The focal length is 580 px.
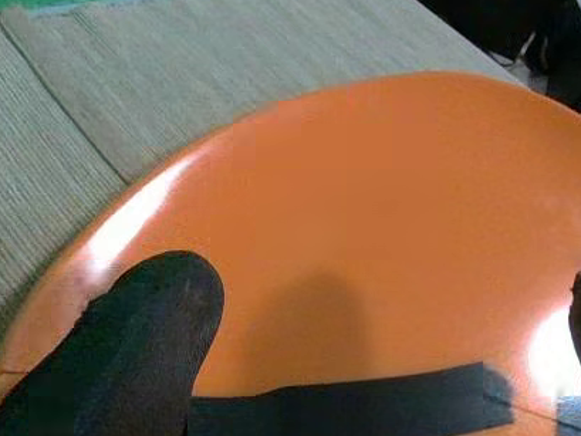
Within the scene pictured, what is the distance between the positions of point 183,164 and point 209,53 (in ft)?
0.29

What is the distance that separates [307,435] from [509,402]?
0.196ft

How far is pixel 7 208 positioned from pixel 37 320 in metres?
0.04

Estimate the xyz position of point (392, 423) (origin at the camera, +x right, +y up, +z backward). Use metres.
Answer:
(0.025, -0.051, -0.140)

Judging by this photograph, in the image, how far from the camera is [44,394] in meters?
0.07

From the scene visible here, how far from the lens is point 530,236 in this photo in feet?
0.65

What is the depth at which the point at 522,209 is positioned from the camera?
206 mm

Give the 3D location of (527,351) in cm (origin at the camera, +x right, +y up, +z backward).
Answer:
(7.1, -4.0, -16.6)

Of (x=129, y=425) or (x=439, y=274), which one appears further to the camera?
(x=439, y=274)

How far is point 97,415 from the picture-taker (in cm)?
6.4

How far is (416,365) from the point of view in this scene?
152mm

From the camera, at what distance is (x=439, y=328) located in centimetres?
16.2

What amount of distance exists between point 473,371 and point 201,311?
0.09 m

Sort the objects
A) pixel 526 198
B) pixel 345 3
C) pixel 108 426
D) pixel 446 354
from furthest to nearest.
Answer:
pixel 345 3
pixel 526 198
pixel 446 354
pixel 108 426

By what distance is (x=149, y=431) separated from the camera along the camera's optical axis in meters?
0.07

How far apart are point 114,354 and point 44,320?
72mm

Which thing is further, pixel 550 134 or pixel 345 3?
pixel 345 3

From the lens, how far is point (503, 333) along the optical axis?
16.8 cm

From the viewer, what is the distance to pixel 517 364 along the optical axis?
16.2 cm

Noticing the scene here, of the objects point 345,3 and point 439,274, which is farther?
point 345,3

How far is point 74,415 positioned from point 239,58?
0.20 metres

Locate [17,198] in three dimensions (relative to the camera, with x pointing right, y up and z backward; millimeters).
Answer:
(-74, 5, -168)

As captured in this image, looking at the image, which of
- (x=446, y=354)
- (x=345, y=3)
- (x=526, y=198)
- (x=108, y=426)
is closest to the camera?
(x=108, y=426)
